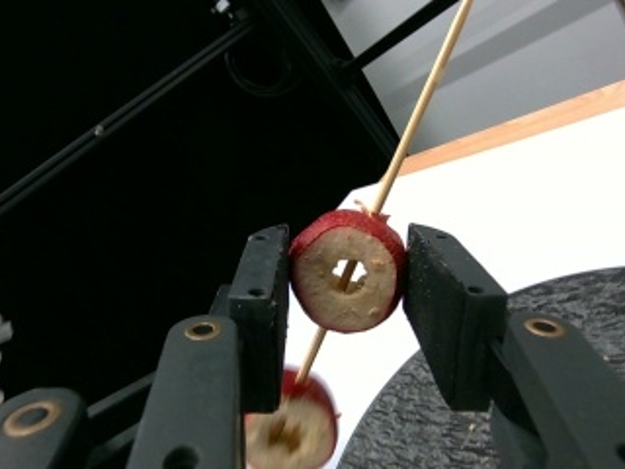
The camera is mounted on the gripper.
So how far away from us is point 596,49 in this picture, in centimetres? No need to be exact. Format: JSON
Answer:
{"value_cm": 117}
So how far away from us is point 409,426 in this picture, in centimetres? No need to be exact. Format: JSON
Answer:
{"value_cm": 20}
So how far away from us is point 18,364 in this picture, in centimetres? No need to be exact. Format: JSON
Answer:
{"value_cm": 103}
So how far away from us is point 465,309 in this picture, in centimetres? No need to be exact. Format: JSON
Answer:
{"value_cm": 7}
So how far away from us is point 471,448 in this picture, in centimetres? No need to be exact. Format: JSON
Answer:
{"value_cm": 18}
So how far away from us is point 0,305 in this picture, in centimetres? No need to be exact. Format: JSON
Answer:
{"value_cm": 102}
